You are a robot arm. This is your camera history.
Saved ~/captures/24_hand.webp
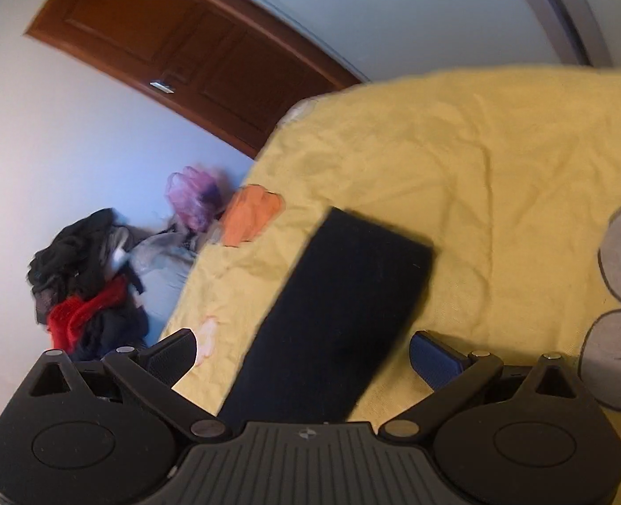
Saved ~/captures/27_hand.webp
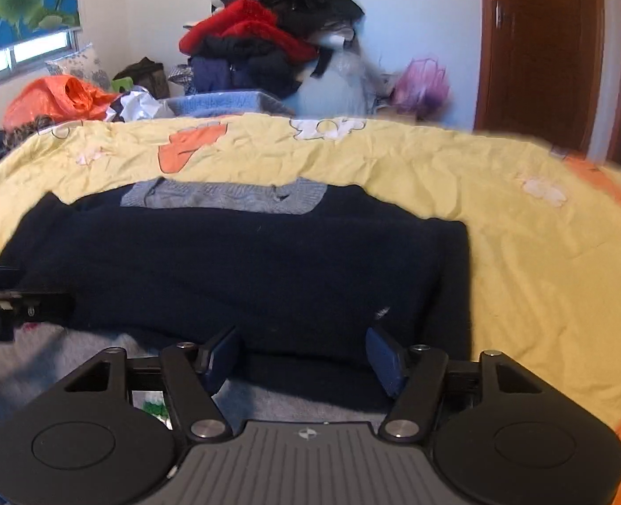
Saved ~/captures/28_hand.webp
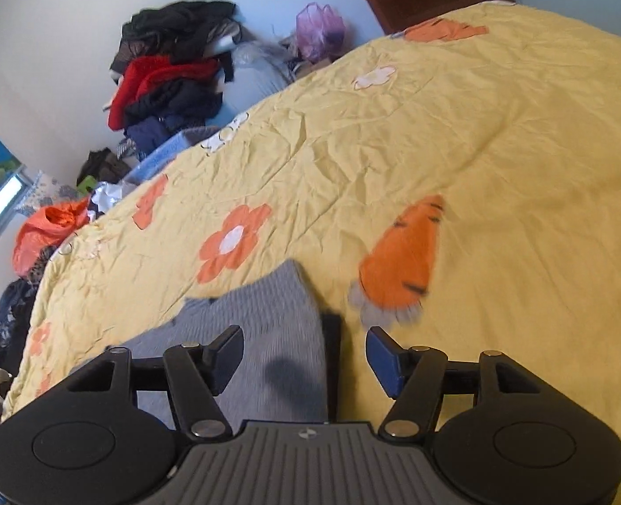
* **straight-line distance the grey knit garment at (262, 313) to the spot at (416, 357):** 0.14 m.
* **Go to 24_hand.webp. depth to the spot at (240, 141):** 2.02 m.
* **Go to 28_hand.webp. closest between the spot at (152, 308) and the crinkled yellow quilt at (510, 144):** The crinkled yellow quilt at (510, 144).
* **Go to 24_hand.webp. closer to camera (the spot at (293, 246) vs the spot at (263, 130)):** The spot at (293, 246).
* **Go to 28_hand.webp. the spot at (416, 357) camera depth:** 0.09 m.
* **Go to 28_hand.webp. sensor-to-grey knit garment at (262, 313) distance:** 0.22 m.
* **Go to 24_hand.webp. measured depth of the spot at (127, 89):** 1.67 m.
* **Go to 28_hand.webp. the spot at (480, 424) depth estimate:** 0.05 m.
